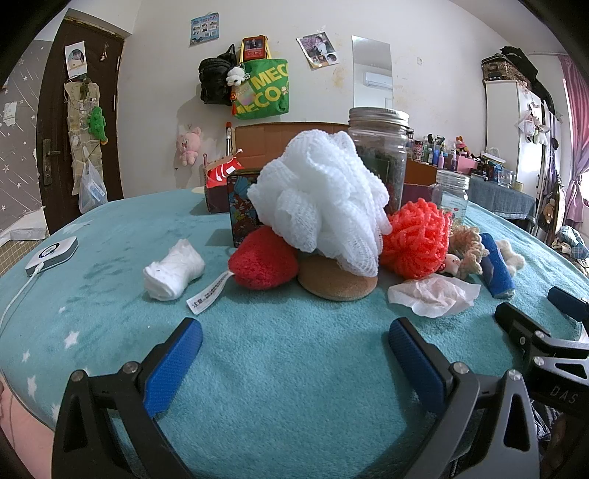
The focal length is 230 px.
Q: Pick the nearer of the point at 436,145 and the point at 223,329.
A: the point at 223,329
Q: Pick the nearer of the point at 144,168 and the point at 475,254.
A: the point at 475,254
Q: Pick the nearer of the point at 257,426 and the point at 482,310.
A: the point at 257,426
Q: The point at 436,145 and the point at 475,254: distance?
A: about 157.1 cm
Q: In this picture, how far from the camera is the point at 259,248?
A: about 13.5 cm
Q: Say how far the point at 144,168 is from the point at 257,426.
A: about 181.0 cm
Q: Kindly provide the distance between the point at 482,310 and the point at 259,248.
A: about 15.9 cm
